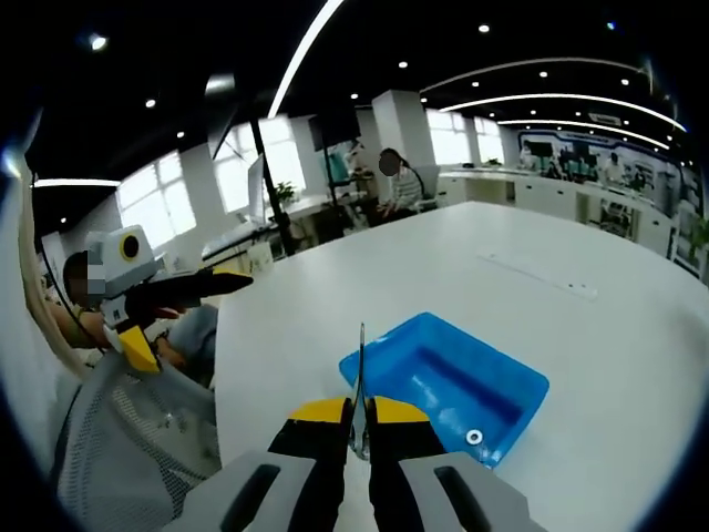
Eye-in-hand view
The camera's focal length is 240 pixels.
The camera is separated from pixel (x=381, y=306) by 0.389 m.
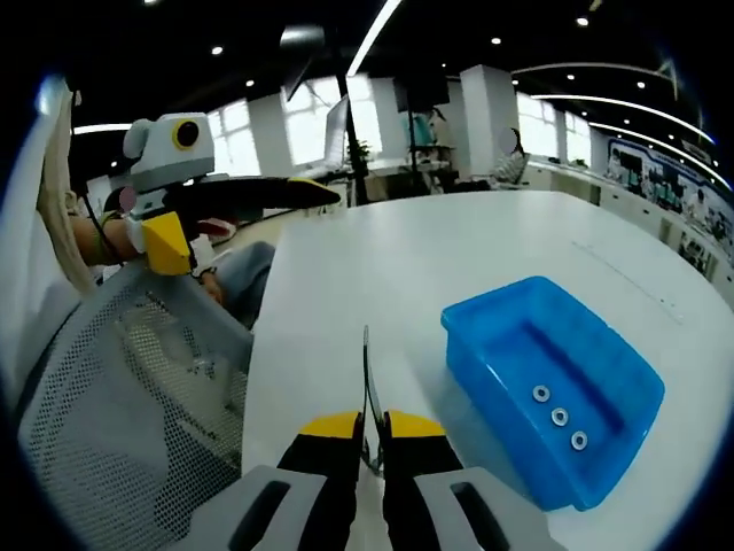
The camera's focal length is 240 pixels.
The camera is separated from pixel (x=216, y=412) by 0.164 m.
